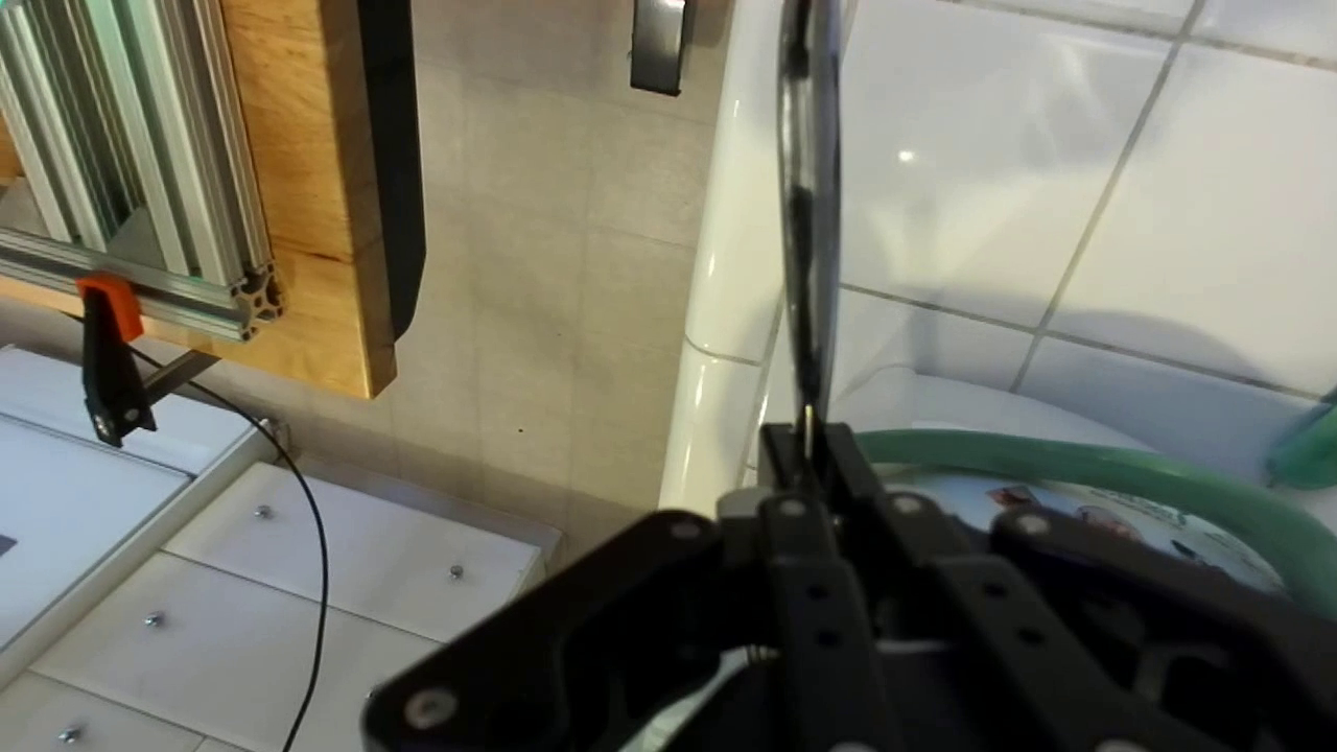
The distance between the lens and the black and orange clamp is 46 cm.
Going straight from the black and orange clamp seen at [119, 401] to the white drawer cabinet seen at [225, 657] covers 130 cm.
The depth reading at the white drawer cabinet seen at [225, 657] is 151 cm.
